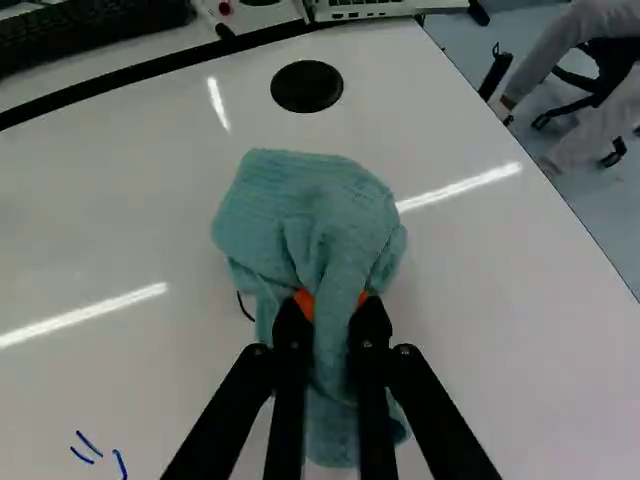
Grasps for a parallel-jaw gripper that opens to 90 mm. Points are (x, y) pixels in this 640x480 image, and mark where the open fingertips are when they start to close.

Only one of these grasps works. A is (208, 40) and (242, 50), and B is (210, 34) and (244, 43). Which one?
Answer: B

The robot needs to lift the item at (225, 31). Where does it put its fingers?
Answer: [[213, 49], [239, 28]]

